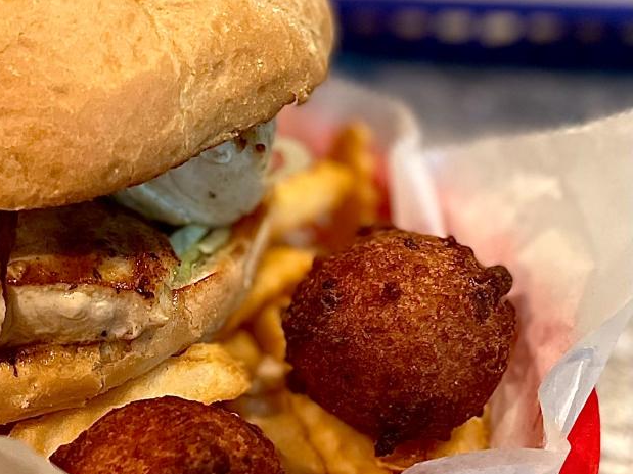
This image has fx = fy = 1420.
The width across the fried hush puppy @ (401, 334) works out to 0.05 metres.
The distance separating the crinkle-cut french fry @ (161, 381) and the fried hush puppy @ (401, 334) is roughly 0.05 metres.
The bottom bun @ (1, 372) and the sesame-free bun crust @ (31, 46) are 0.06 metres apart.
